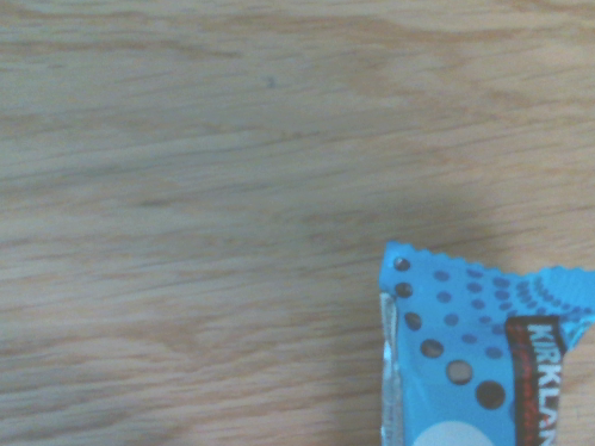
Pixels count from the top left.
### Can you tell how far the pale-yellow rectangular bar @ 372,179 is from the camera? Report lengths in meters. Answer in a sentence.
This image doesn't seem to have a pale-yellow rectangular bar in it.

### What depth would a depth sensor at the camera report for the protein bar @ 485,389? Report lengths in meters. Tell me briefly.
0.128 m, roughly.

